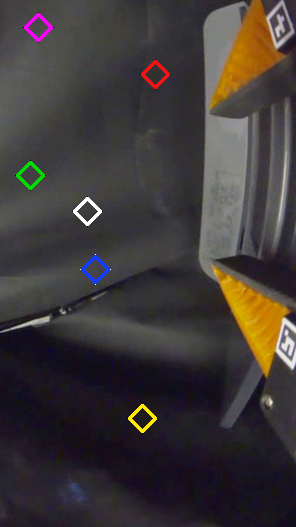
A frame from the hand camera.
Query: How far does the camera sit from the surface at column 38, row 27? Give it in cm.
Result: 17.9
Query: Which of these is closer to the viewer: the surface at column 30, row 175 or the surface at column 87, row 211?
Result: surface at column 30, row 175
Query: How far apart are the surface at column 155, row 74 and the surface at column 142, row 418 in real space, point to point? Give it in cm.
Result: 41.5
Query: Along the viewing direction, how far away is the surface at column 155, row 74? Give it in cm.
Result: 28.5
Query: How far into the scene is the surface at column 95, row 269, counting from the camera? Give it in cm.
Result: 33.6
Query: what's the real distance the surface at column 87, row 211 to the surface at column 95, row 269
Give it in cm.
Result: 7.1
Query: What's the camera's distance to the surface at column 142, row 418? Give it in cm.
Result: 31.3
